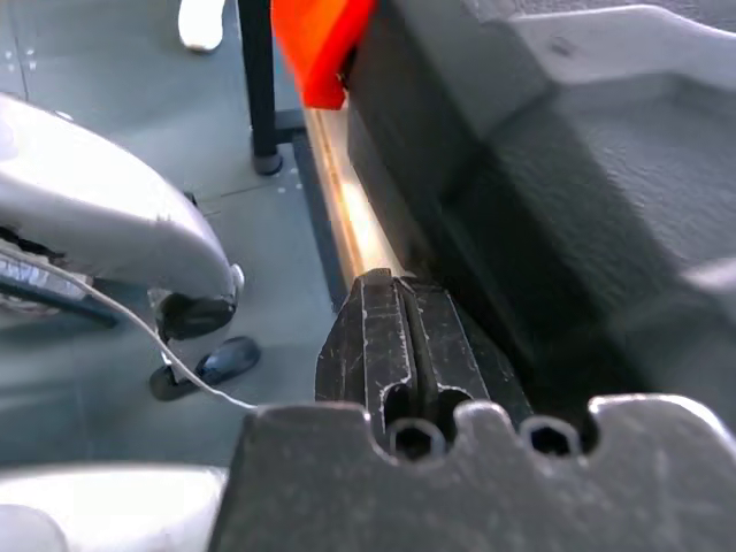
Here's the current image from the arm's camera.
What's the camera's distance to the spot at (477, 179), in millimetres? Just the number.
95
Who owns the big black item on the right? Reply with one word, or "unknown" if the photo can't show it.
Unknown
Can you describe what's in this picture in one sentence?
A dark gripper points down beside a large black plastic object near a wooden edge, with a bright orange-red item at the top and a grey floor, a pale curved arm-like part and a dark shoe to the left.
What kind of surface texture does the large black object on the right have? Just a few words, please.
A rough, pebbled texture
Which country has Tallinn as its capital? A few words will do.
Estonia
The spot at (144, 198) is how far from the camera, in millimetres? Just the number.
348
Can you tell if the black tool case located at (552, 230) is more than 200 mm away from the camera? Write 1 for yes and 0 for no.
0
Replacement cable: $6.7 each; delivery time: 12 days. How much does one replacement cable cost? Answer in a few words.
$6.7 each
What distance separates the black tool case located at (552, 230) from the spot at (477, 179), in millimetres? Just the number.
20
